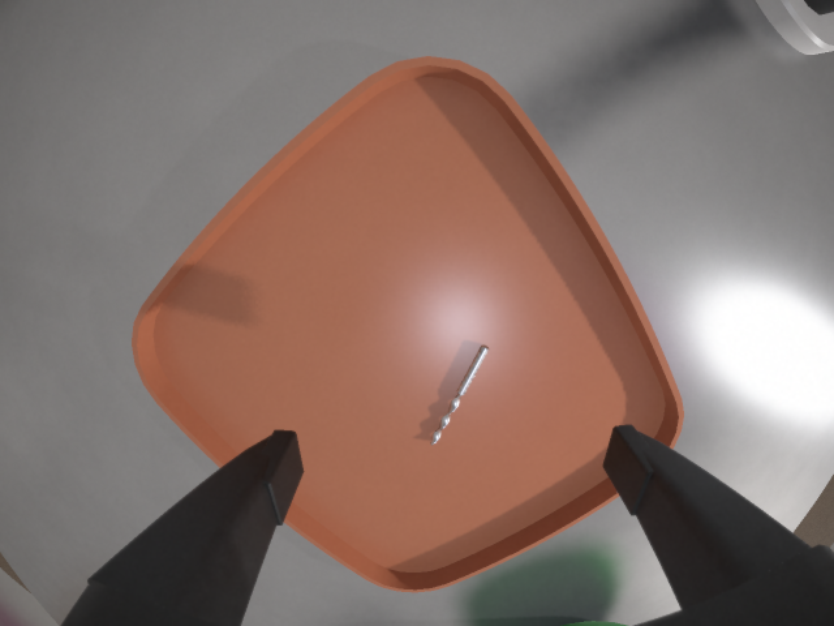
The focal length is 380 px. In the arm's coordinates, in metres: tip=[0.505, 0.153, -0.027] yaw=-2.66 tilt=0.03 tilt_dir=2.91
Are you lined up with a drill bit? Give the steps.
Drill bit: at (461, 390)
Where the gripper would land: (446, 377)
Error right in the image ≈ 0.006 m
Error up in the image ≈ -0.004 m
Image right, in the arm's axes = (cos(yaw), sin(yaw)) = (cos(-2.66), sin(-2.66)) = (-0.886, -0.463)
Image up, in the arm's axes = (-sin(yaw), cos(yaw)) = (0.463, -0.886)
Move = error right · image right + error up · image up = 0.006 · (-0.886, -0.463) + (-0.004) · (0.463, -0.886) = (-0.007, 0.001) m
Goal = tip + move = (0.505, 0.153) + (-0.007, 0.001) = (0.498, 0.154) m
Length of the move = √((-0.007)² + 0.001²) = 0.007 m
Lined up (within 0.02 m)? 0.007 < 0.02, so yes
